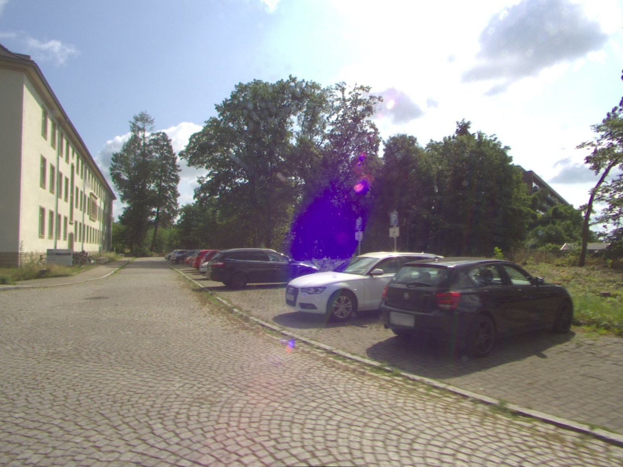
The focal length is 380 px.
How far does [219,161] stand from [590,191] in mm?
41650

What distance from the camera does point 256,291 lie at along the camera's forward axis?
14.0 meters

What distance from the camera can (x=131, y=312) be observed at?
356 inches

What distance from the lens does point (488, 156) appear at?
147 ft

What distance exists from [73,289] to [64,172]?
25721 millimetres

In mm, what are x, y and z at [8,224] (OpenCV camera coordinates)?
(-18112, -486, 23431)

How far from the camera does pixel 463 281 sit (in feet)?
18.3

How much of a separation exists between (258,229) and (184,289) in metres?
38.3

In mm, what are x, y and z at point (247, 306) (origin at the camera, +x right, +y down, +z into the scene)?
(-1736, 1940, 10505)

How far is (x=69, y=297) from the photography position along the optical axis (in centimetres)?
1199

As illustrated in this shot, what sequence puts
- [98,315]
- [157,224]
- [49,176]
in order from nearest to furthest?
[98,315], [49,176], [157,224]

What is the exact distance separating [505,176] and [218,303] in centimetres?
4688

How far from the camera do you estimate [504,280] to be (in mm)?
6331

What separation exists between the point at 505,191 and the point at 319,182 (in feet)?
75.3

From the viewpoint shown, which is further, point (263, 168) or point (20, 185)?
point (263, 168)

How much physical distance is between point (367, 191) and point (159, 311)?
51.0m

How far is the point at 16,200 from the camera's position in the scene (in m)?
23.6

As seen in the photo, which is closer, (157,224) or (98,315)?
(98,315)

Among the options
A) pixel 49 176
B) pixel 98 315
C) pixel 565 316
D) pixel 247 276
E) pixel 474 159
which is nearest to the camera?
pixel 565 316

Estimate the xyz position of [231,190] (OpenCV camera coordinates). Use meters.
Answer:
(-9.96, -5.12, 48.25)

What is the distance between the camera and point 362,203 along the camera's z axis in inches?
2312

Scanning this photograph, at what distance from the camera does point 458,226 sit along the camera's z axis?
143 feet
